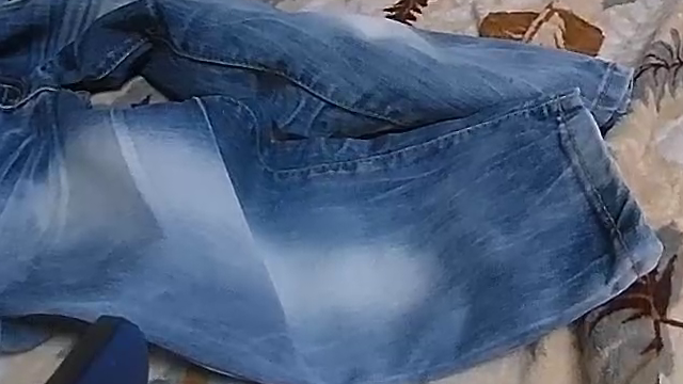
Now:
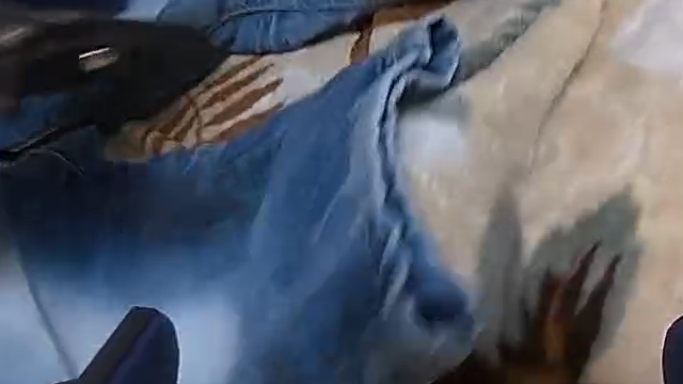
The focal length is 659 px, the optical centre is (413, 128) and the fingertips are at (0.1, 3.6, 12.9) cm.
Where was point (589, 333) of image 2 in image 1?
[666, 293]
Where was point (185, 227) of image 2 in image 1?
[350, 187]
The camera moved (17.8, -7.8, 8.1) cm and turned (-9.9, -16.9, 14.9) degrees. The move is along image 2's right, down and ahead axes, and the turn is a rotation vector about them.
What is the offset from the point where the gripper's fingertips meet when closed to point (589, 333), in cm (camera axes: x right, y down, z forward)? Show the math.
Match in image 1: (666, 293)
Lens distortion: too large to triangulate
Estimated depth ≈ 19.4 cm
Right of the camera ≈ 5.5 cm
Down from the camera ≈ 6.4 cm
Offset = (right, down, depth) - fingertips = (5.5, 6.4, 19.4) - (0.1, 3.6, 12.9) = (5.4, 2.8, 6.5) cm
If I closed now, would that point be between the fingertips? no
